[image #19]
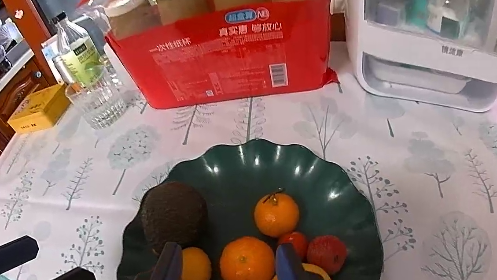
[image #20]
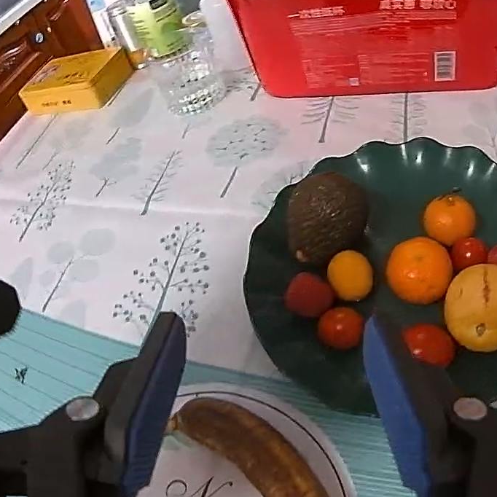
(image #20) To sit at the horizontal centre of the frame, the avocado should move left.
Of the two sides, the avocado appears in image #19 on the left.
